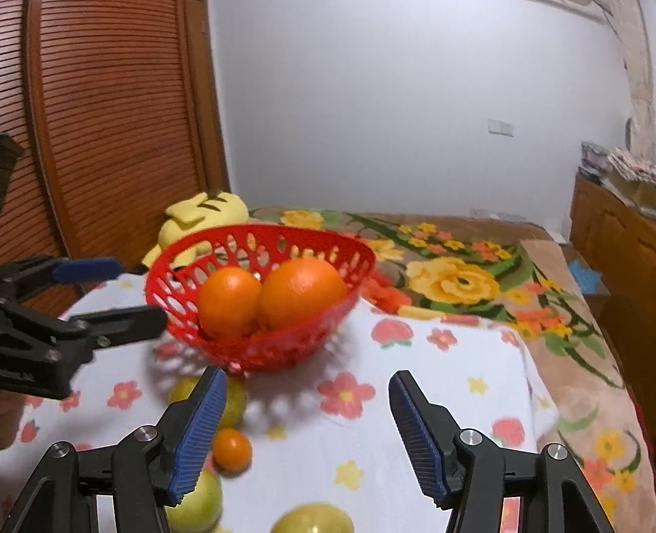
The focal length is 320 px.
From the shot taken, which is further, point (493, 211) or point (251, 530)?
point (493, 211)

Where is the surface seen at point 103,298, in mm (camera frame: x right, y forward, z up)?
(-383, 441, -49)

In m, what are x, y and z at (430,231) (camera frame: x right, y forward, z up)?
(0.426, 1.262, 0.148)

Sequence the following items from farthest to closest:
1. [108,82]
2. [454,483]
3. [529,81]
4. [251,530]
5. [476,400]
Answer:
[529,81]
[108,82]
[476,400]
[251,530]
[454,483]

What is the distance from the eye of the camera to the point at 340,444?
0.764ft

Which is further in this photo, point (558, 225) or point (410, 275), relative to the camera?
point (558, 225)

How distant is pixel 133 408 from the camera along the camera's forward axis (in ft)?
0.837

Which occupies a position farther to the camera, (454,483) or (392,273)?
(392,273)

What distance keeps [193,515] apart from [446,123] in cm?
209.9

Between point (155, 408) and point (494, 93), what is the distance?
214.9cm

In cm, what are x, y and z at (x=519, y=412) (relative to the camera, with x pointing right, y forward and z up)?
(18.7, 23.8, -13.4)

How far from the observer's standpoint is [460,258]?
1.068m

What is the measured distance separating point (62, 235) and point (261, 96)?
5.668 ft

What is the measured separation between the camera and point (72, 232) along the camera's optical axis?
27.53 inches

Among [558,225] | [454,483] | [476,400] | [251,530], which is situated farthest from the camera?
[558,225]

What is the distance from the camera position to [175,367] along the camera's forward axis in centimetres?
31.2

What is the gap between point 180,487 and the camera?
5.5cm

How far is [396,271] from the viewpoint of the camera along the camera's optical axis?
1013 mm

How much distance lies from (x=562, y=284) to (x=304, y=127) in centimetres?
179.7

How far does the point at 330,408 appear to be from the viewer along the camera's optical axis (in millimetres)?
267

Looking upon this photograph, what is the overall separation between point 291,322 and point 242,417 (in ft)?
0.337

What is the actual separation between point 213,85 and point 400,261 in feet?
6.136

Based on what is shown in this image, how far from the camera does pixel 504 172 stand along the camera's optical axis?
1773 millimetres
